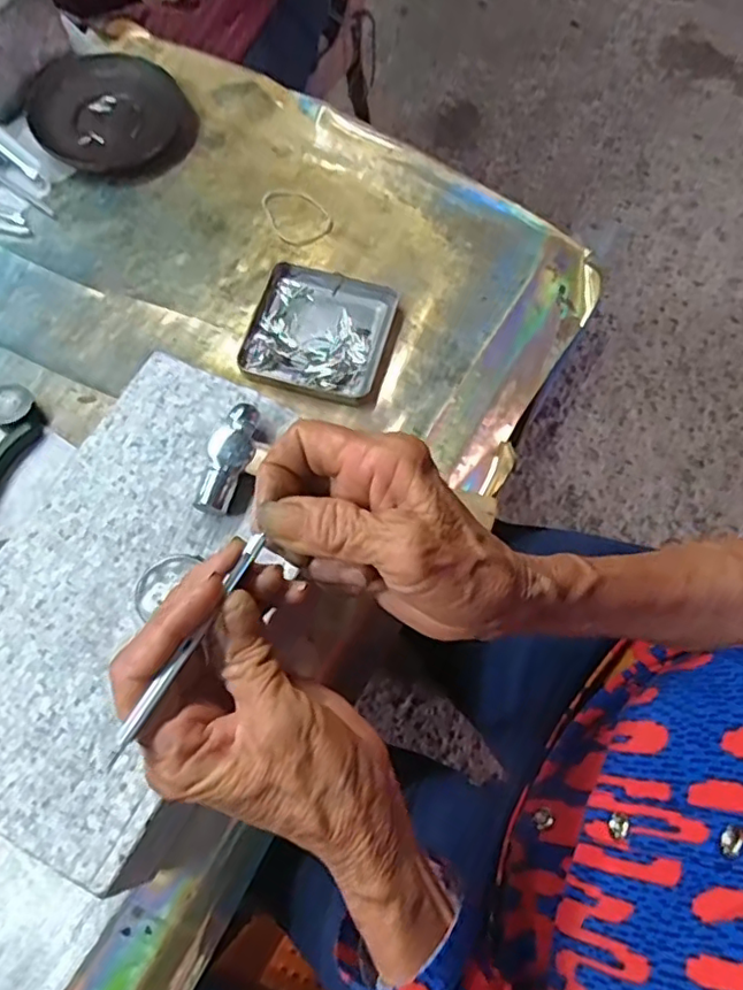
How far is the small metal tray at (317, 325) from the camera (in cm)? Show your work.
Endpoints: (254, 314), (385, 352)
Physical span: about 9.9 cm
Apparent span = sqrt((385 - 254)^2 + (352 - 314)^2) = 136 px
Focal length: about 660 px
Depth = focal length * physical span / apparent span = 660 * 9.9 / 136 = 48.0 cm
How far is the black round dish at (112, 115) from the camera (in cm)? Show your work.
Endpoints: (26, 117), (198, 117)
Physical span: about 13.9 cm
Apparent span = 198 - 26 = 172 px
Depth = focal length * physical span / apparent span = 660 * 13.9 / 172 = 53.3 cm
